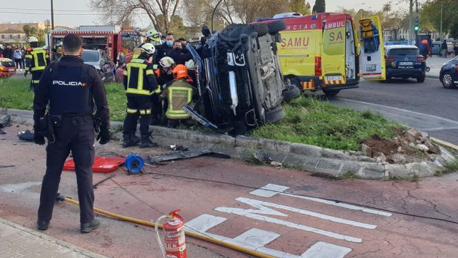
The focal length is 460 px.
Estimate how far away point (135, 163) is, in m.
6.34
